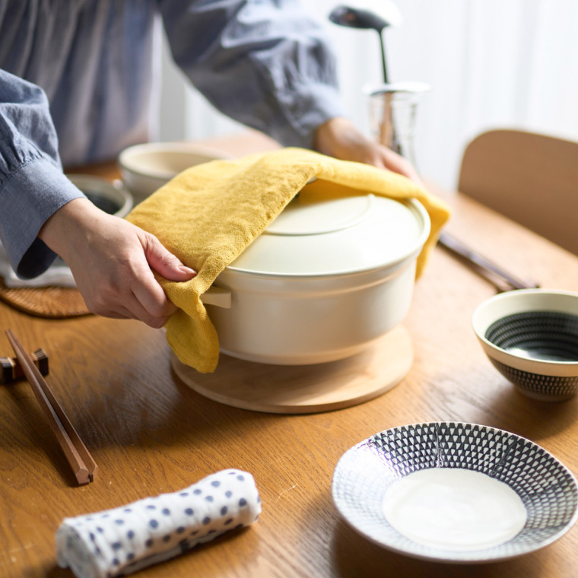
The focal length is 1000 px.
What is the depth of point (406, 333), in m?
1.118
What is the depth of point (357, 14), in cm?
125.6
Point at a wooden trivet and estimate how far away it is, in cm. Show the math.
Pixel: (305, 379)
Edges: (186, 384), (410, 366)
Size in pixels = √((410 - 186)² + (384 - 366)²) = 225 px
Physical size ≈ 23.0 cm
Depth = focal length · physical size / size in pixels = 1000 · 23.0 / 225 = 102.2 cm
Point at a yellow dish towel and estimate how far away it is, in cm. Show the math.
Pixel: (241, 217)
Edges: (161, 278), (396, 173)
Size in pixels = √((396 - 161)² + (278 - 173)²) = 257 px
Physical size ≈ 25.5 cm
Depth = focal length · physical size / size in pixels = 1000 · 25.5 / 257 = 99.2 cm
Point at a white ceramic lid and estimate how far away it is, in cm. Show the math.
Pixel: (337, 236)
Edges: (229, 265), (428, 221)
Size in pixels = √((428 - 229)² + (265 - 221)²) = 204 px
Physical size ≈ 19.6 cm
Depth = focal length · physical size / size in pixels = 1000 · 19.6 / 204 = 96.1 cm
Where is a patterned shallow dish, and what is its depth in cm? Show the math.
Pixel: (455, 493)
Edges: (332, 484), (576, 502)
Size in pixels = √((576 - 332)² + (502 - 484)²) = 245 px
Physical size ≈ 20.6 cm
Depth = focal length · physical size / size in pixels = 1000 · 20.6 / 245 = 84.1 cm
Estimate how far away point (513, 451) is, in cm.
87.2
